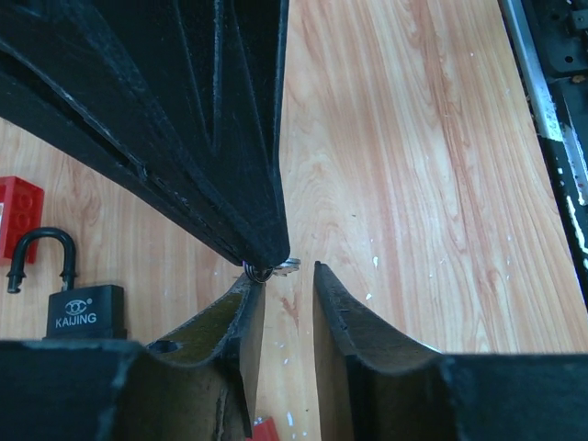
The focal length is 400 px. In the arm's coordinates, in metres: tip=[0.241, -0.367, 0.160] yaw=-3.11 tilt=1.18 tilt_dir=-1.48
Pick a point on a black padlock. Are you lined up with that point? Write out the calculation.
Black padlock: at (84, 308)
Spot straight below the gripper: (289, 270)
Error right in the picture ~ -0.164 m
Error up in the picture ~ -0.006 m
Picture right, in the arm's axes = (cos(yaw), sin(yaw)) = (cos(-3.11), sin(-3.11)) = (-1.000, -0.032)
Picture up, in the arm's axes = (-sin(yaw), cos(yaw)) = (0.032, -1.000)
Move = error right * picture right + error up * picture up = -0.164 * (-1.000, -0.032) + (-0.006) * (0.032, -1.000) = (0.164, 0.011) m
Goal = tip + move = (0.241, -0.367) + (0.164, 0.011) = (0.405, -0.356) m
Length of the move = sqrt(0.164**2 + 0.011**2) = 0.164 m
Lined up (within 0.02 m)? 0.164 >= 0.02, so no
